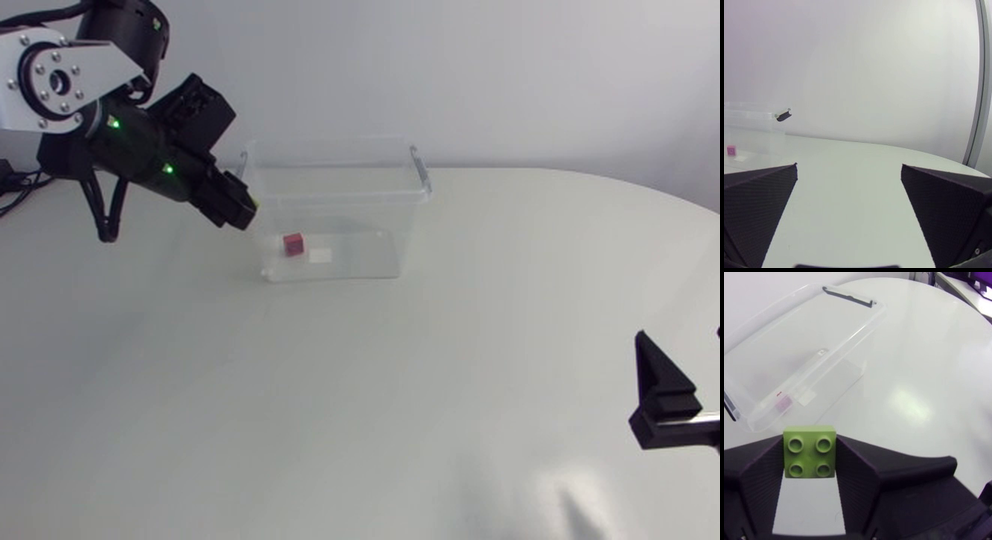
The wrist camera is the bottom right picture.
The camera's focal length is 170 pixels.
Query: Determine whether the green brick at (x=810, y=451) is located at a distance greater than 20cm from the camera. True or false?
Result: false
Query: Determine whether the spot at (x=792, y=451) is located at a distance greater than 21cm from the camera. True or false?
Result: false
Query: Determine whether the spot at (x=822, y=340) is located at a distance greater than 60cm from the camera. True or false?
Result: false
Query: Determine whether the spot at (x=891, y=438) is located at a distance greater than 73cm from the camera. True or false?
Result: false
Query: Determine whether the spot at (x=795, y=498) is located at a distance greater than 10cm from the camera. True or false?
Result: true
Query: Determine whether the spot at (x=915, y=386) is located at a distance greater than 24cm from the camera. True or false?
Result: true
